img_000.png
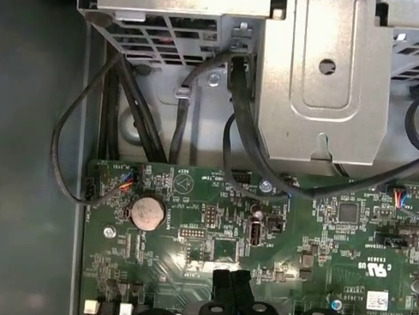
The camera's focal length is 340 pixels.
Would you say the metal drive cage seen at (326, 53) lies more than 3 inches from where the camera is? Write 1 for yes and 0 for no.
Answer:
1
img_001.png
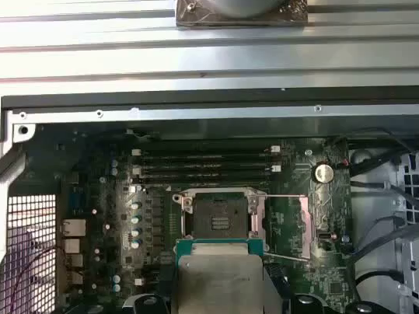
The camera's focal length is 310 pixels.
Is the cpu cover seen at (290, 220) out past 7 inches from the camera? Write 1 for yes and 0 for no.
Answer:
1
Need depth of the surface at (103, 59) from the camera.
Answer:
The camera is separated from the surface at (103, 59) by 14.7 inches.
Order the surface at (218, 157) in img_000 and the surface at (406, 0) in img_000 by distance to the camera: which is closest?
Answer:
Of the surface at (218, 157) in img_000 and the surface at (406, 0) in img_000, the one in front from the camera's view is the surface at (406, 0) in img_000.
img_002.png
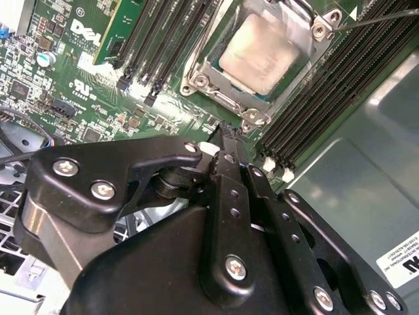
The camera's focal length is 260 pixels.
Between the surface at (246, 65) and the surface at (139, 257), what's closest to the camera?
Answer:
The nearer to the camera, of the surface at (246, 65) and the surface at (139, 257), is the surface at (139, 257).
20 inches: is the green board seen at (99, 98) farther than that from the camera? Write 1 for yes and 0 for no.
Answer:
0
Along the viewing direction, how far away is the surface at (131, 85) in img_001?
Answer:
The depth of the surface at (131, 85) in img_001 is 14.5 inches.
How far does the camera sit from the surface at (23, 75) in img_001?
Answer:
In camera coordinates, the surface at (23, 75) in img_001 has a depth of 14.4 inches.
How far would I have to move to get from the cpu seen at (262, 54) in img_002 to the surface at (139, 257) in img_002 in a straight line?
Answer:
Between the cpu seen at (262, 54) in img_002 and the surface at (139, 257) in img_002, the distance is 6.0 inches.
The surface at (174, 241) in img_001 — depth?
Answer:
The distance from the camera to the surface at (174, 241) in img_001 is 13.1 inches.
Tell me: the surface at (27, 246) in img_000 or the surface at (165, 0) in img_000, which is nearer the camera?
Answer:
The surface at (27, 246) in img_000 and the surface at (165, 0) in img_000 differ in depth, and the closer of them is the surface at (165, 0) in img_000.
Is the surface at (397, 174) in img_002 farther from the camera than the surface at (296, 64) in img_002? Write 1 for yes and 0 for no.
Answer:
0
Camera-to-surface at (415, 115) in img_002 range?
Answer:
The photo places the surface at (415, 115) in img_002 at a depth of 6.4 inches.
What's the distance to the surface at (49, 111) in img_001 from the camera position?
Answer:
The surface at (49, 111) in img_001 is at a depth of 7.6 inches.
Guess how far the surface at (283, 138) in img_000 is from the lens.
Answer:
From the lens, the surface at (283, 138) in img_000 is about 5.0 inches away.
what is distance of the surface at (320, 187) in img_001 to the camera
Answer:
The camera sees the surface at (320, 187) in img_001 at a depth of 13.3 inches.
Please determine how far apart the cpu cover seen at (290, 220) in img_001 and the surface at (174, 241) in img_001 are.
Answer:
Straight-line distance, the cpu cover seen at (290, 220) in img_001 to the surface at (174, 241) in img_001: 5.0 inches.
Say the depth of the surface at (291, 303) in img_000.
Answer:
Measured from the camera, the surface at (291, 303) in img_000 is 8.3 inches away.
